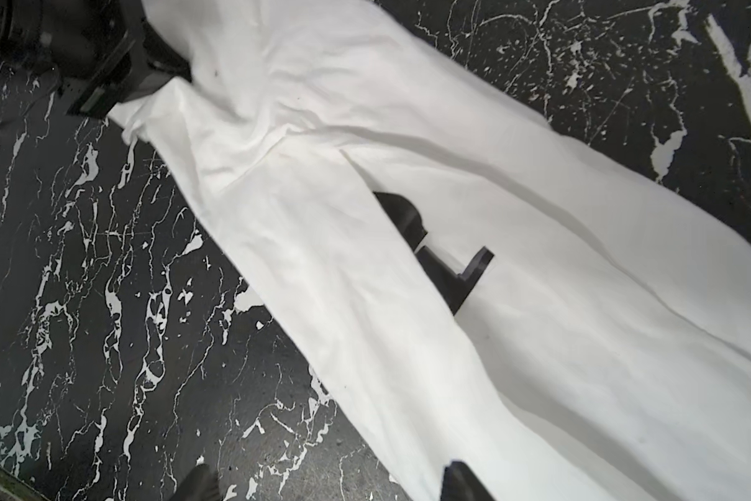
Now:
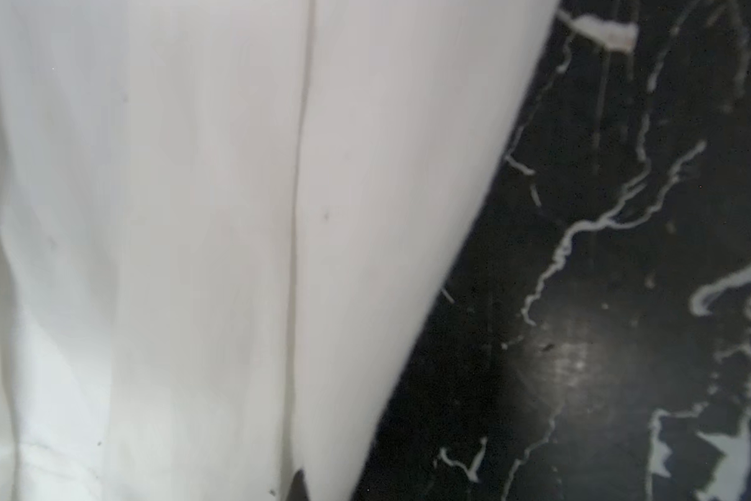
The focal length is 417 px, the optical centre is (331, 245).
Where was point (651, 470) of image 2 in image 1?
out of view
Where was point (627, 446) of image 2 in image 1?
out of view
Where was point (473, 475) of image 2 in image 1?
out of view
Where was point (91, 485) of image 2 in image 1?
out of view
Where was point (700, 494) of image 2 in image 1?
out of view
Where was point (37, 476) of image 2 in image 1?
out of view
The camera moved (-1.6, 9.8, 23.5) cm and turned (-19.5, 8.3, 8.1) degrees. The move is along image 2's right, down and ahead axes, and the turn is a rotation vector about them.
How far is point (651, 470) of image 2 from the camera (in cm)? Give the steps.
Same point in image 1: out of view, so can't triangulate
Estimated depth ~ 9.0 cm
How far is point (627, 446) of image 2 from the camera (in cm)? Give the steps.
Same point in image 1: out of view, so can't triangulate
Estimated depth ~ 9.0 cm
